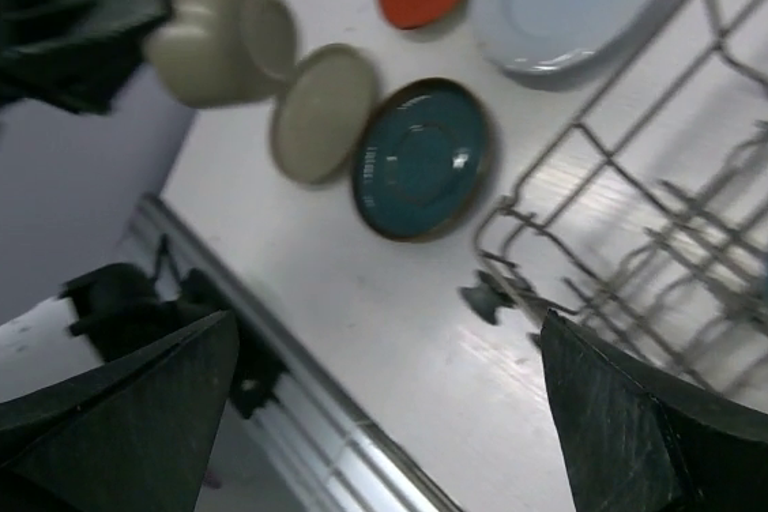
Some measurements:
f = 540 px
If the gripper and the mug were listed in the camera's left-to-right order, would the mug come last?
no
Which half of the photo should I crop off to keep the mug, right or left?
right
